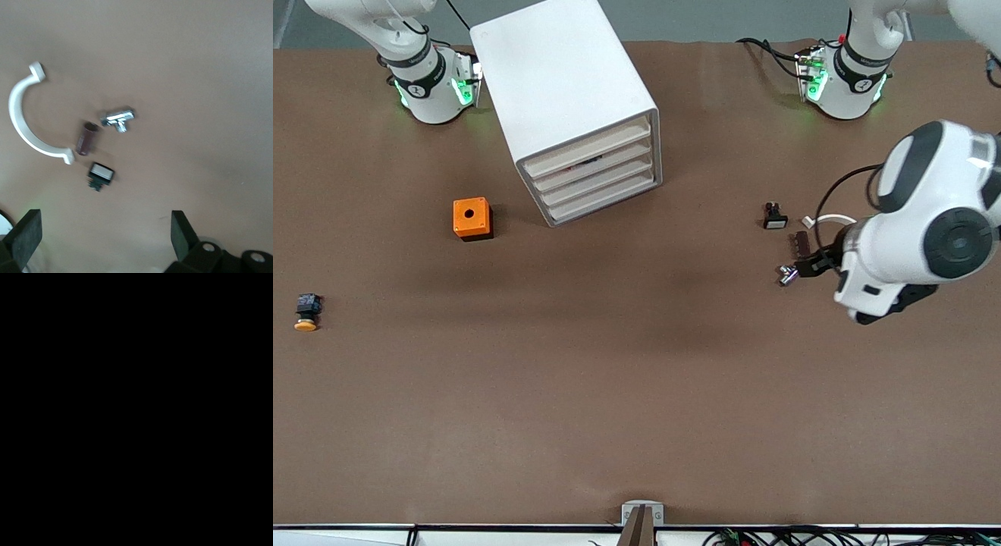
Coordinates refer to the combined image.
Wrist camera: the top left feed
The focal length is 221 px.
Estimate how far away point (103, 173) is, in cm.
44.8
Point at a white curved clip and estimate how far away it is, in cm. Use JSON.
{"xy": [20, 120], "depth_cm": 44.0}
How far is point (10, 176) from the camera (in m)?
0.534
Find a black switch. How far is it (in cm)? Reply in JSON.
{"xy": [100, 175], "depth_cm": 44.3}
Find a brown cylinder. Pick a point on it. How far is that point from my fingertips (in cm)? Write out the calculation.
Where the fingertips would meet: pixel (106, 222), depth: about 16.4 cm
Brown cylinder: pixel (86, 138), depth: about 41.0 cm
Forward = object depth - fingertip depth = 41.0 - 16.4 = 24.6 cm
Right of the fingertips: about -5.2 cm
Down from the fingertips: about -6.3 cm
Straight-line distance = sqrt(forward^2 + right^2 + down^2) = sqrt(24.6^2 + (-5.2)^2 + (-6.3)^2) = 25.9 cm
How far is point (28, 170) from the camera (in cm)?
51.3
